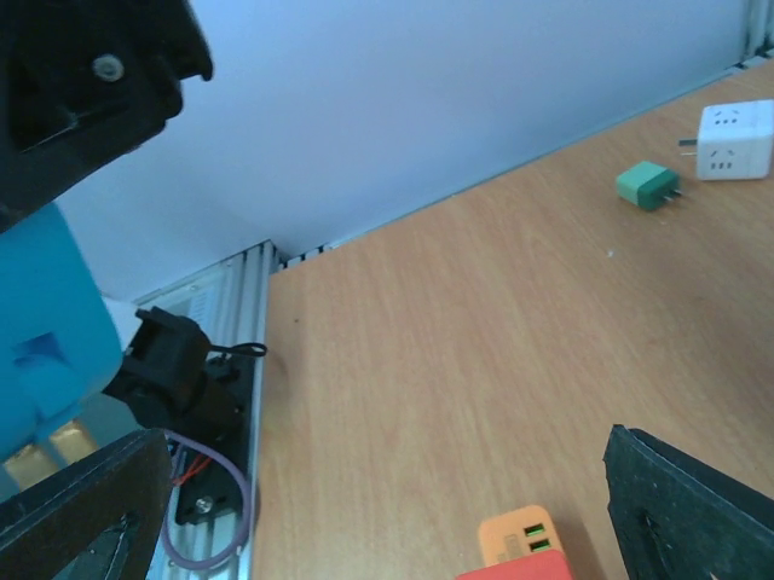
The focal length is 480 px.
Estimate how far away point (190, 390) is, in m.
0.429
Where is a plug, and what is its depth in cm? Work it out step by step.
Position in the image: (734, 141)
Opposite edges: (734, 103), (734, 179)
Size in the image = 179 - 103 = 76 px
Real size ≈ 7.2 cm
Distance = focal length * real size / size in the image = 480 * 7.2 / 76 = 45.5 cm
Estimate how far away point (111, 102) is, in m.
0.131
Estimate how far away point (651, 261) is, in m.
0.439
